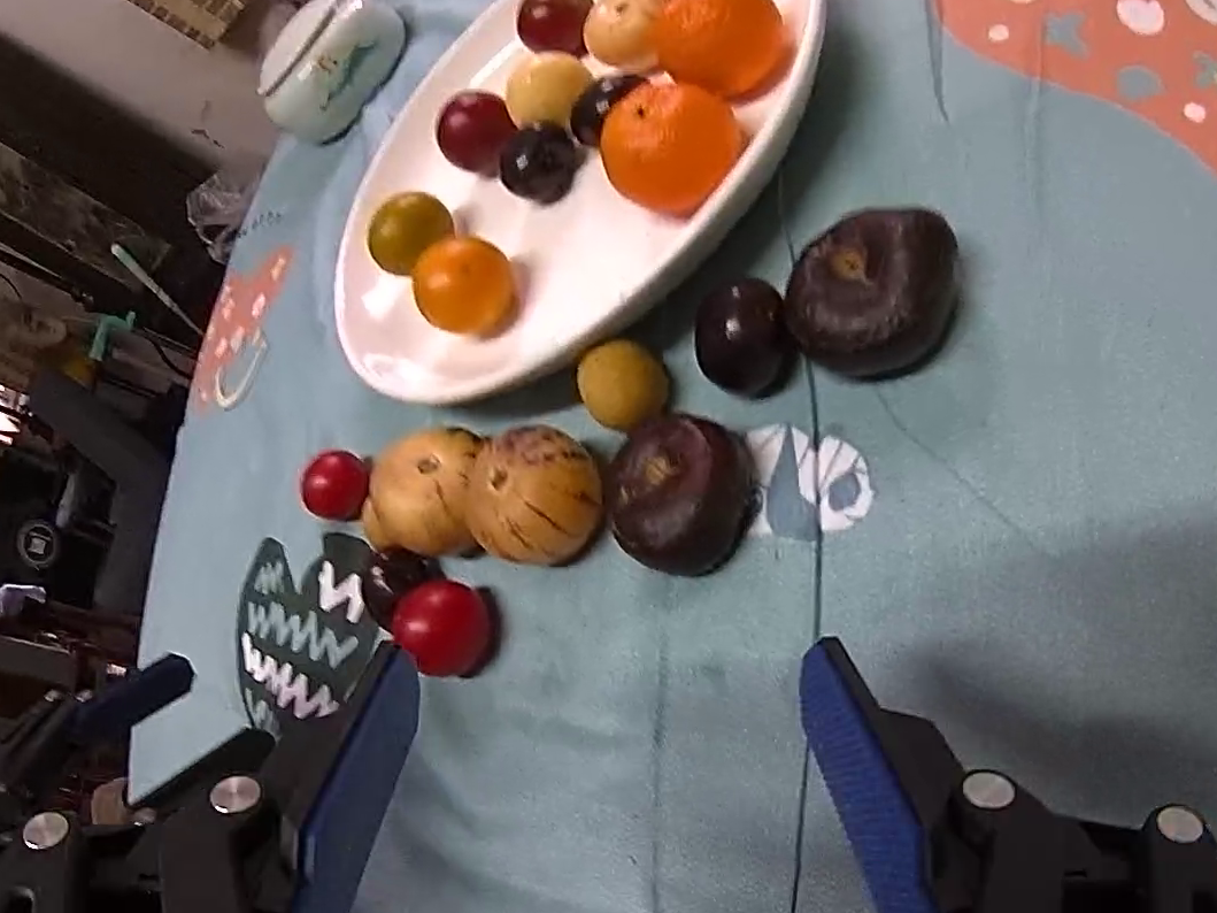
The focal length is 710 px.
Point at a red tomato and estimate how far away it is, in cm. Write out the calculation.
Location: (440, 621)
Endpoints: (441, 578), (441, 675)
Span in the image = 675 - 578 = 97 px
True span ≈ 3.1 cm
Depth = focal length · true span / span in the image = 710 · 3.1 / 97 = 22.7 cm
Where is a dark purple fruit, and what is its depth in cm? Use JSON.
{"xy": [868, 304], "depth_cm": 15.6}
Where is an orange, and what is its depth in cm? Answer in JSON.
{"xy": [670, 143], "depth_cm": 19.4}
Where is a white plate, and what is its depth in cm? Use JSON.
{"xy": [594, 258], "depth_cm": 24.4}
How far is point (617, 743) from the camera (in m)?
0.183
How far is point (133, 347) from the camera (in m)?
1.891
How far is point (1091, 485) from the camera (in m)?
0.129
